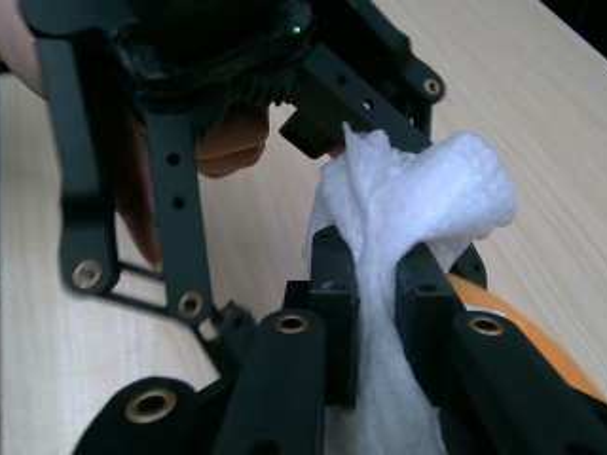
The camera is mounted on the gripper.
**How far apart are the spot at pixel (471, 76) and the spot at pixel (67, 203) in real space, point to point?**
Around 40 cm

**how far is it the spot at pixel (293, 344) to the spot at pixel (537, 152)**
Around 36 cm

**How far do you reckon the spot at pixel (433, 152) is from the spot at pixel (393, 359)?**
Around 5 cm

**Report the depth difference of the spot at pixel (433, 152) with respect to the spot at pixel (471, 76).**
Around -29 cm

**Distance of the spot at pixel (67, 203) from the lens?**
Around 9 cm

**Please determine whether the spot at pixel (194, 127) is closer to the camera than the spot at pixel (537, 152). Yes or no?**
Yes

